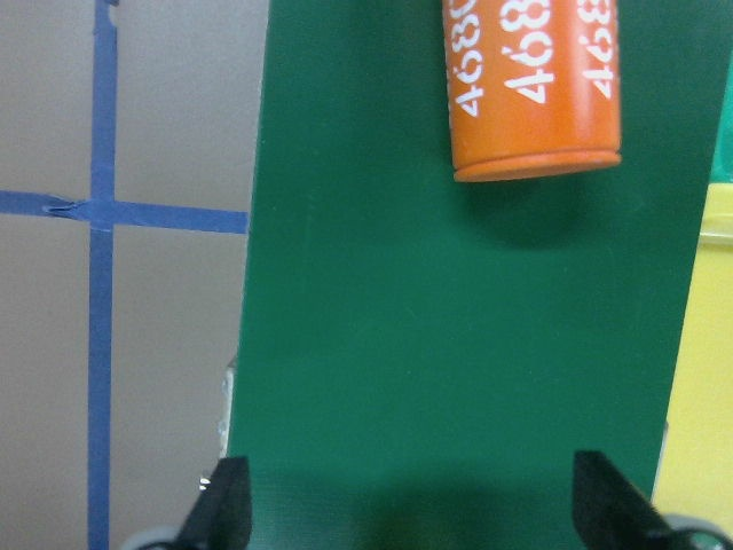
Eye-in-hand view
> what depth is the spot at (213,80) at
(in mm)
Somewhere near 232 millimeters.
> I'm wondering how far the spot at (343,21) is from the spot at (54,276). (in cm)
Around 17.3 centimeters, point to point.
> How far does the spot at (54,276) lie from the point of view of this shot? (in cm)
23.9 centimeters from the camera.
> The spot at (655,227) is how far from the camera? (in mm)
Roughly 178 millimeters from the viewpoint.
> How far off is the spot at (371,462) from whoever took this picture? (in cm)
I'd say 18.3 centimeters.
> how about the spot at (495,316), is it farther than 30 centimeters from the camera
No.
